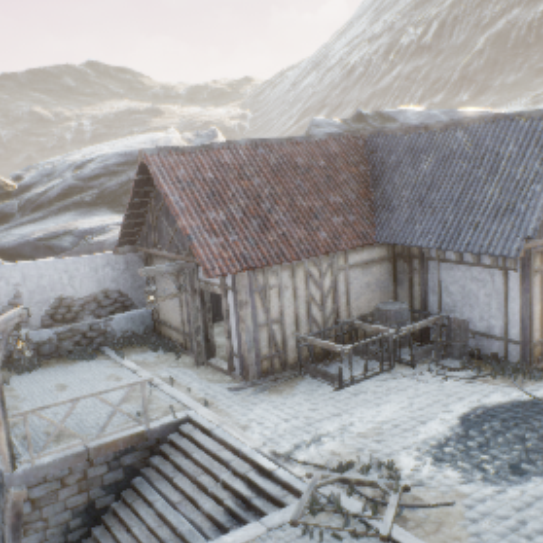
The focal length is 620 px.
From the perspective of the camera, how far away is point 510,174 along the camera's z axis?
1537 cm

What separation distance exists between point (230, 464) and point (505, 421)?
18.3ft

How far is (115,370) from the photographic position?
57.1 feet

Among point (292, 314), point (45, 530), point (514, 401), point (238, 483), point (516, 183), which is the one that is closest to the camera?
point (238, 483)

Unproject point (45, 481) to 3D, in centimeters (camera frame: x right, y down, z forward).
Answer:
(-463, 429, 1242)

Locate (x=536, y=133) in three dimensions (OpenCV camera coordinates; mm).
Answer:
(6316, -3324, 15463)

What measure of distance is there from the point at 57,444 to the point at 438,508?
7.83 metres

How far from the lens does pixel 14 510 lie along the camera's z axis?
1209cm

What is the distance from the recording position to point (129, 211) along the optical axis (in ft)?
58.9

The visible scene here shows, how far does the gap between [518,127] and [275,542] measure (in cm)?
1173

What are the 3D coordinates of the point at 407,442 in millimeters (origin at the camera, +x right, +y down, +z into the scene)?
(2586, 3311, 12228)

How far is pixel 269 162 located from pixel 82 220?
1418 centimetres

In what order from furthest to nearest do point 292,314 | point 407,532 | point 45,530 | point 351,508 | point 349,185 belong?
point 349,185
point 292,314
point 45,530
point 351,508
point 407,532

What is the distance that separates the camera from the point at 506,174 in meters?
15.4

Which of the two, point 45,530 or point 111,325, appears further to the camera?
point 111,325

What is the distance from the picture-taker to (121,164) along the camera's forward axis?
33729mm

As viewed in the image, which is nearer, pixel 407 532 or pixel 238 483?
pixel 407 532

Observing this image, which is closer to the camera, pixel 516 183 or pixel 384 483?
pixel 384 483

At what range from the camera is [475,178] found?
16118 mm

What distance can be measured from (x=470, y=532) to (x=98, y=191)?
2702cm

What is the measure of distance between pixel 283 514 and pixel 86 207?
24.9 m

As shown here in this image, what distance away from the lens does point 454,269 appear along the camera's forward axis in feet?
54.5

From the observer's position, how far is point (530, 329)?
15145mm
